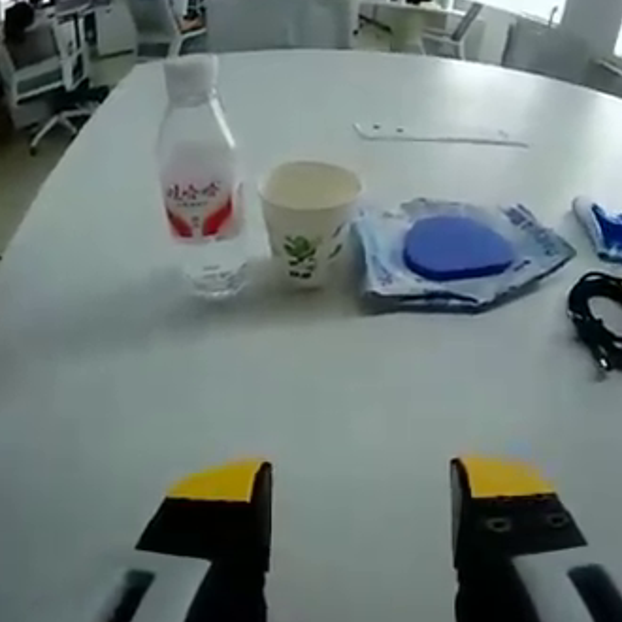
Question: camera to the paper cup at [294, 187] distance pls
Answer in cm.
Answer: 29.7 cm

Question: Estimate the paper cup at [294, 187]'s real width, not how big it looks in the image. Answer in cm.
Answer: 5.8 cm

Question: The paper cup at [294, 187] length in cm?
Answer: 9.7 cm

